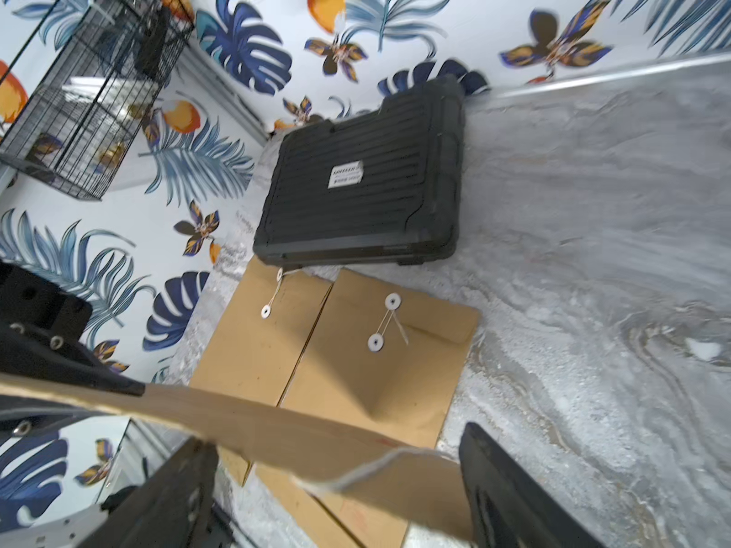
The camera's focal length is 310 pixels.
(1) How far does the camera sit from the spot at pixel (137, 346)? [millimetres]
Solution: 659 mm
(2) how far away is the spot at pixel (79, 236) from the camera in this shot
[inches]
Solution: 21.6 in
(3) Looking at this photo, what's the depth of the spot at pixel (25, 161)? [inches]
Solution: 17.4 in
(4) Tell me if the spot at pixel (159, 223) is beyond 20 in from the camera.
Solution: yes
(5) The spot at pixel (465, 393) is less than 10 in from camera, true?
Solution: no
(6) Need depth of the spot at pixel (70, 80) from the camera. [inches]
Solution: 16.9 in
